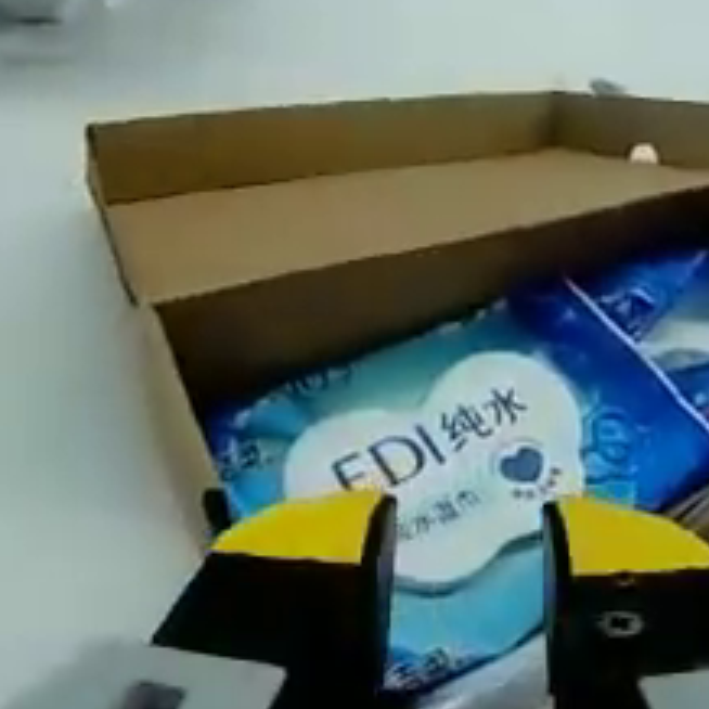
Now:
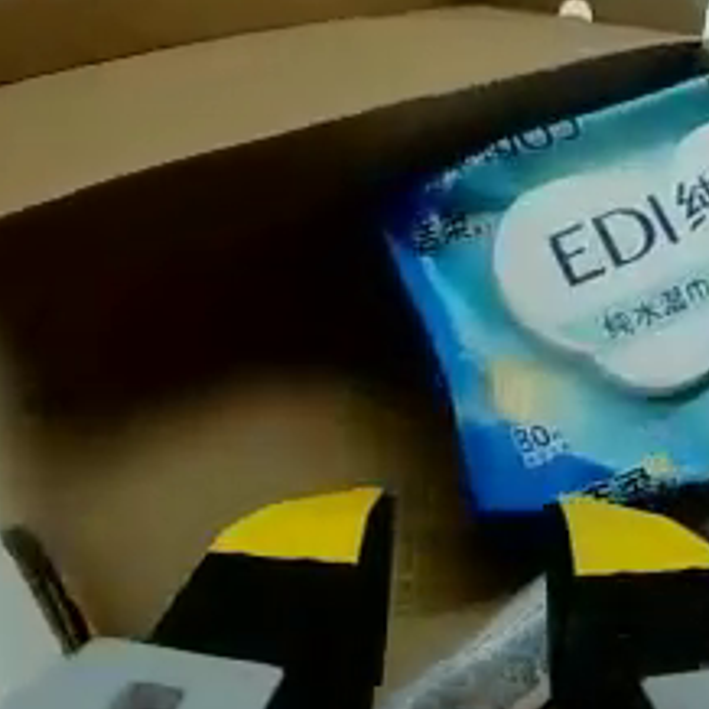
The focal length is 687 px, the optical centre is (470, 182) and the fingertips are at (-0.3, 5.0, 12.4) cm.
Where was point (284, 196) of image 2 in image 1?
[411, 298]
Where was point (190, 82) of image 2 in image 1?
[325, 206]
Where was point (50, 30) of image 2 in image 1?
[208, 154]
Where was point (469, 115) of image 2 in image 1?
[554, 243]
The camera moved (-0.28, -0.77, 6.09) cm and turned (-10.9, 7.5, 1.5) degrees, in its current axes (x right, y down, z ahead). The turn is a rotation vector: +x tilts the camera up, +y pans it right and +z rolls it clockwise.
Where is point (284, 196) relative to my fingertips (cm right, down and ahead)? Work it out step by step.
Same point in image 1: (411, 298)
Lens distortion: too large to triangulate
Depth by eye ≈ 17.9 cm
Right of the camera ≈ -5.0 cm
Down from the camera ≈ 0.4 cm
Offset = (right, down, depth) - fingertips = (-5.0, 0.4, 17.9) - (-0.3, 5.0, 12.4) = (-4.7, -4.6, 5.5) cm
If I closed now, would that point be between the fingertips? no
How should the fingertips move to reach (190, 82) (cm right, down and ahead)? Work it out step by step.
Same point in image 1: (325, 206)
Lens distortion: too large to triangulate
Depth by eye ≈ 21.9 cm
Right of the camera ≈ -9.6 cm
Down from the camera ≈ -3.4 cm
Offset = (right, down, depth) - fingertips = (-9.6, -3.4, 21.9) - (-0.3, 5.0, 12.4) = (-9.3, -8.4, 9.5) cm
If I closed now, would that point be between the fingertips? no
